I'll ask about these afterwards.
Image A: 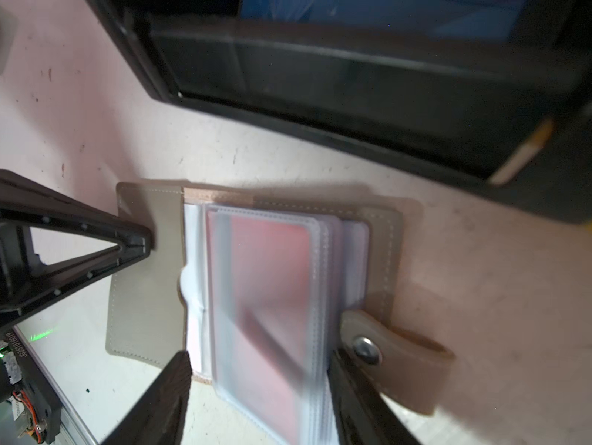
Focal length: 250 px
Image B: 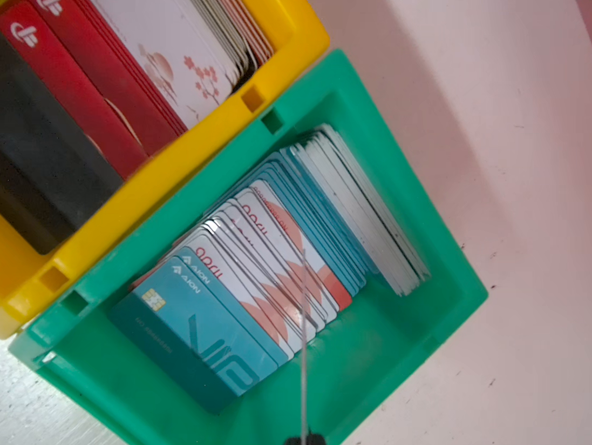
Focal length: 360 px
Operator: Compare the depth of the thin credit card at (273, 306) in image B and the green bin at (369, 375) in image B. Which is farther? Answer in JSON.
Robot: {"estimate": "thin credit card"}
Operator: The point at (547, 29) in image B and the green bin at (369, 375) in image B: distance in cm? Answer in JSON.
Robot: {"estimate_cm": 24}
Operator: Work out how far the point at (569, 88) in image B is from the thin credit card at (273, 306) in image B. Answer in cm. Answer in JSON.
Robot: {"estimate_cm": 25}
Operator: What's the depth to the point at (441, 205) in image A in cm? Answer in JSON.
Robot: {"estimate_cm": 9}
